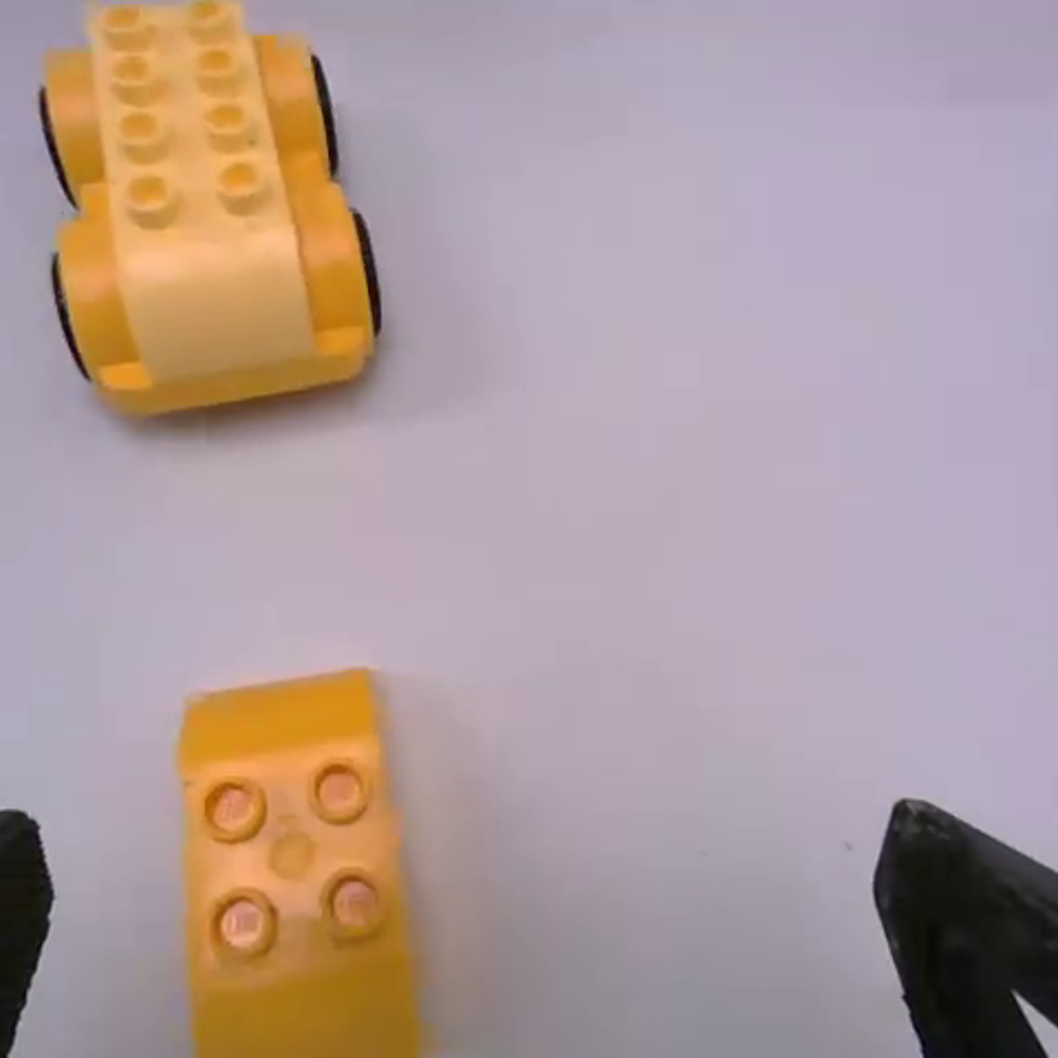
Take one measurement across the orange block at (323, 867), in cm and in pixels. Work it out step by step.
True size ≈ 3.2 cm
Opposite edges: (184, 878), (401, 862)
Apparent size = √((401 - 184)² + (878 - 862)²) = 218 px
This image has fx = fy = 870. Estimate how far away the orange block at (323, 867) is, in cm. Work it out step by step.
Depth = focal length × true size / apparent size = 870 × 3.2 / 218 = 12.8 cm
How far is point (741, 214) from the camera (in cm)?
21.6
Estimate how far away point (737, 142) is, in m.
0.227
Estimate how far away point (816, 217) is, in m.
0.217
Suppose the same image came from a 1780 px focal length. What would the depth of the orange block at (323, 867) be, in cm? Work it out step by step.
Depth = focal length × true size / apparent size = 1780 × 3.2 / 218 = 26.1 cm
